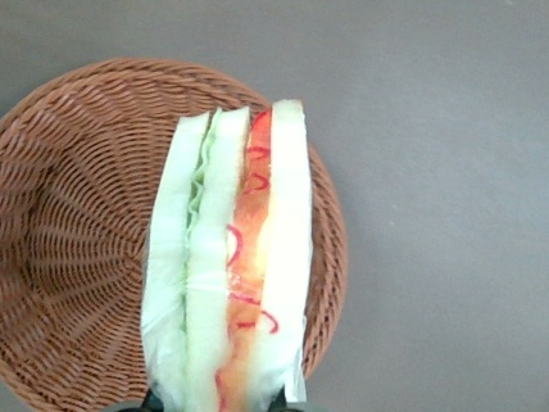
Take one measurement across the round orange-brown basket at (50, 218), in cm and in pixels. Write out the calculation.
Real size ≈ 26.7 cm
Edge pixels: (10, 388), (151, 59)
Size in pixels = √((151 − 10)² + (388 − 59)²) = 358 px
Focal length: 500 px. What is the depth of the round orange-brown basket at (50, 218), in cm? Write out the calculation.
Depth = focal length × real size ÷ size in pixels = 500 × 26.7 ÷ 358 = 37.3 cm
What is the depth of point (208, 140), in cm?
17.4
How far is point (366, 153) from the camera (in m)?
0.41
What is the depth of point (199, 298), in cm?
13.7
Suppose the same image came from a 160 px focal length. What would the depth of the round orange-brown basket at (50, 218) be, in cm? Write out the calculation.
Depth = focal length × real size ÷ size in pixels = 160 × 26.7 ÷ 358 = 11.9 cm
